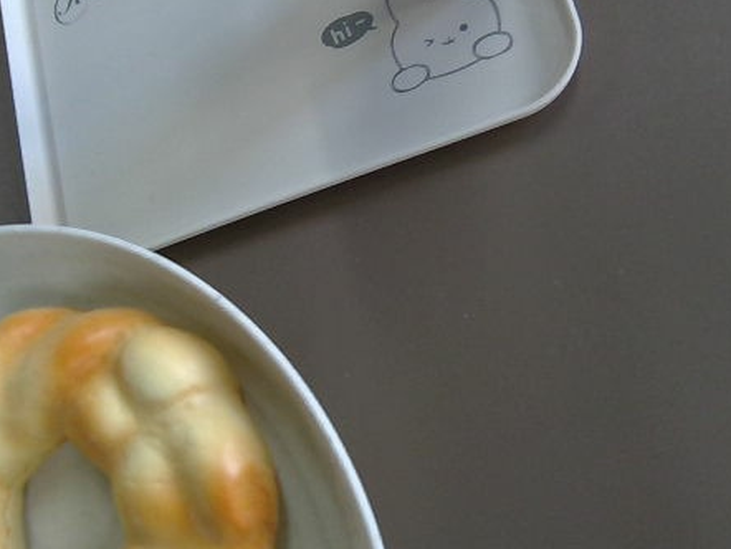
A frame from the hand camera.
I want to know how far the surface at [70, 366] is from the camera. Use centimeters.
I'd say 18.2cm.
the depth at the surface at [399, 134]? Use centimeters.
It's 36.6cm away.
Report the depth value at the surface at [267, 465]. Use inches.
It's roughly 7.3in from the lens.
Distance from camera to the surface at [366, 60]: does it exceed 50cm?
No
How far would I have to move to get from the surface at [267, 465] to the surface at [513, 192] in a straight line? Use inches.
It comes to 8.0in.
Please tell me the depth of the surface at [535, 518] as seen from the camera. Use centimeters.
I'd say 32.8cm.
